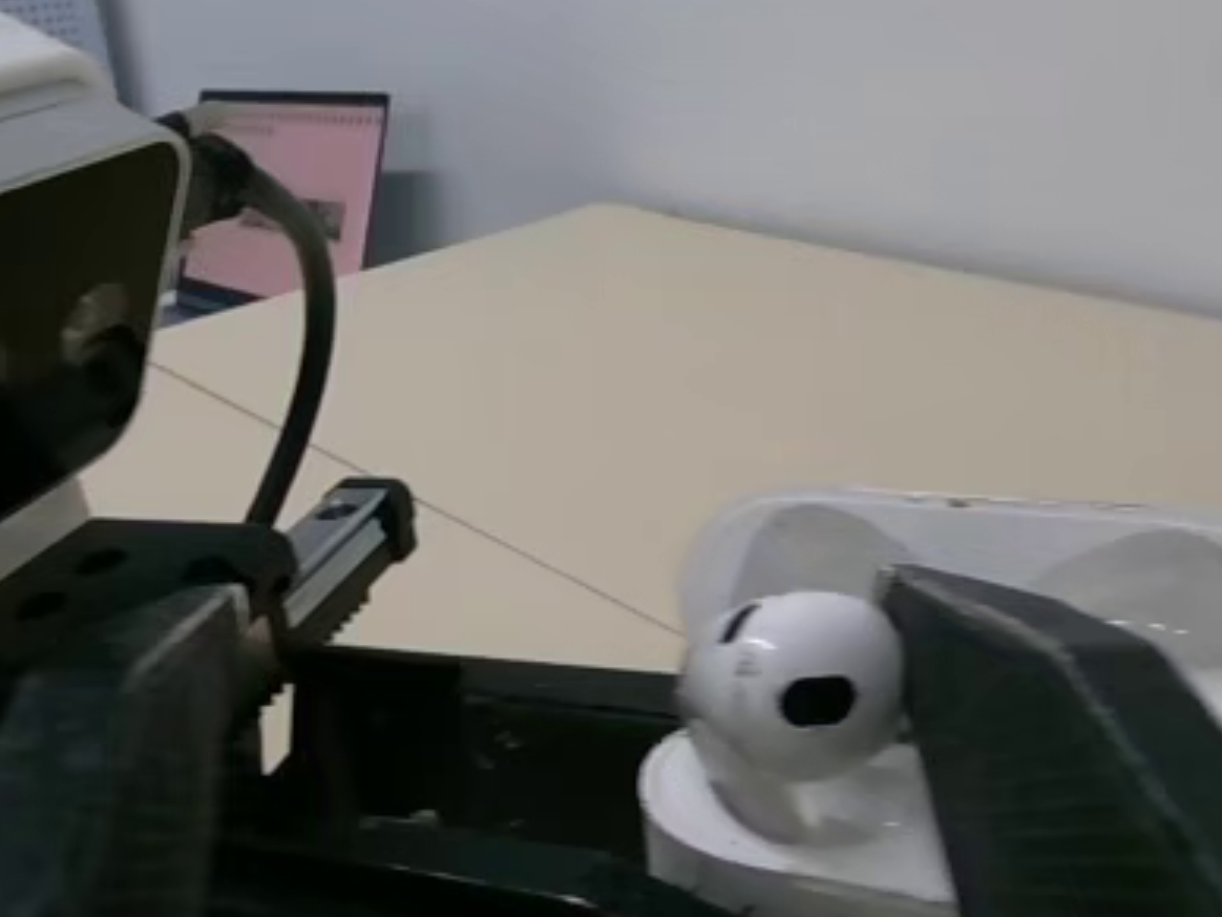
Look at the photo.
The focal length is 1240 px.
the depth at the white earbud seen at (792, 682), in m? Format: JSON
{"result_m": 0.097}
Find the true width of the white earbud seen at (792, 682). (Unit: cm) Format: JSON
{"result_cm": 1.9}
